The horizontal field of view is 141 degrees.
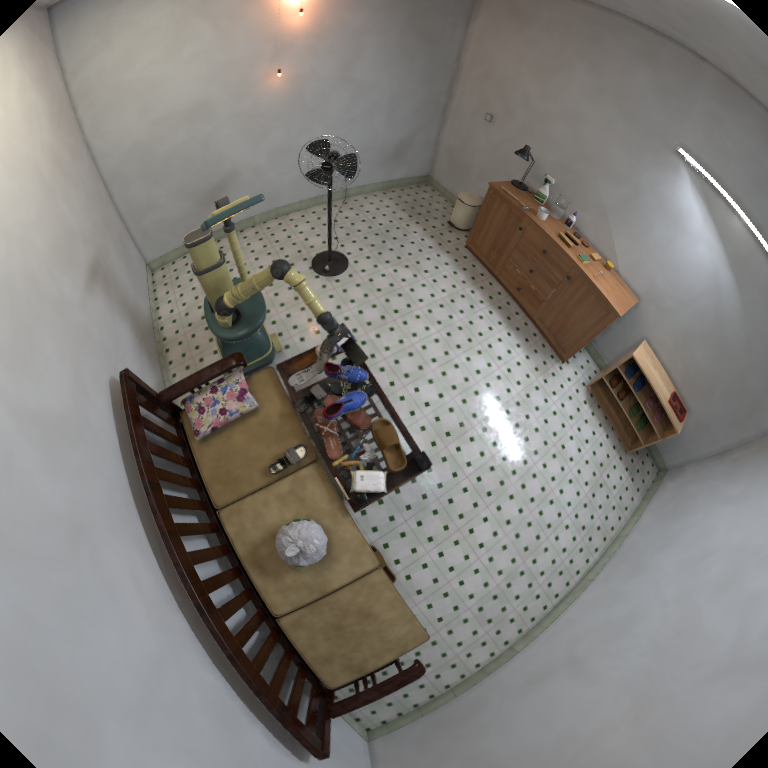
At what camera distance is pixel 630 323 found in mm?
1996

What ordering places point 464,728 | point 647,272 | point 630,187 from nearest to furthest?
1. point 464,728
2. point 630,187
3. point 647,272

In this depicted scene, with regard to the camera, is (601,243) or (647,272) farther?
(601,243)

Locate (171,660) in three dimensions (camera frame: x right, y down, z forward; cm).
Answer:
(-64.7, 84.2, 51.8)

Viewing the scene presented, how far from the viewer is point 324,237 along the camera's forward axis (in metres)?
2.67

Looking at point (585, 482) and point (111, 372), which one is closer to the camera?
point (111, 372)

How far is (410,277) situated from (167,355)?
2.11 metres

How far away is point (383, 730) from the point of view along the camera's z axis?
43.25 inches

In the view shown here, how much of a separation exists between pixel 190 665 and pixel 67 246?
1.84m

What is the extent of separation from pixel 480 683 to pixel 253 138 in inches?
169.26

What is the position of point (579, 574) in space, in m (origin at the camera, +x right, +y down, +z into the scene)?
(1.470, 1.433, 1.716)

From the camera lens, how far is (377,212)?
9.580 feet

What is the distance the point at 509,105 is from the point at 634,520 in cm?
374.0

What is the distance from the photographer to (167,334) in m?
2.08

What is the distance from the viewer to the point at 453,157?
2750 mm

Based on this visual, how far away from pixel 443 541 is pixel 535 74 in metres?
3.63

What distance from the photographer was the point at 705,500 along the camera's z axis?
1.25m

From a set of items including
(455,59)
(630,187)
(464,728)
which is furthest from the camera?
(455,59)

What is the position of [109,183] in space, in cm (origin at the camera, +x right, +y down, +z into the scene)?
(-210.7, -153.9, 136.4)

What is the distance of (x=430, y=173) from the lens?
3.19 meters

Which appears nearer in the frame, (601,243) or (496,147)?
(601,243)

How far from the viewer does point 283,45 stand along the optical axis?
3.970 ft

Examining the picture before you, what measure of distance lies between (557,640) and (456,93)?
4.66 m
